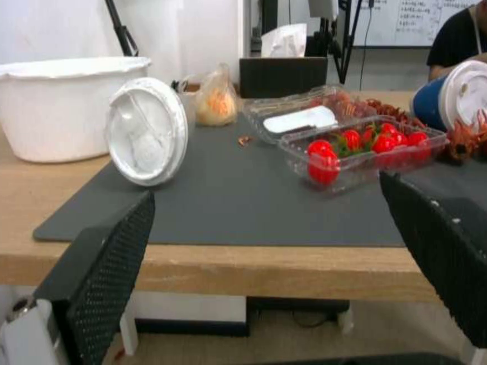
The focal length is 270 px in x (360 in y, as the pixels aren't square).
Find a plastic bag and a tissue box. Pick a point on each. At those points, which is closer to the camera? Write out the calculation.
Plastic bag: pixel (215, 96), depth ≈ 48.8 cm
Tissue box: pixel (266, 78), depth ≈ 71.4 cm
Depths: 48.8 < 71.4
Closer: plastic bag
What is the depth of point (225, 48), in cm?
77.0
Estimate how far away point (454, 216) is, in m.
0.08
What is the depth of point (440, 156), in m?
0.36
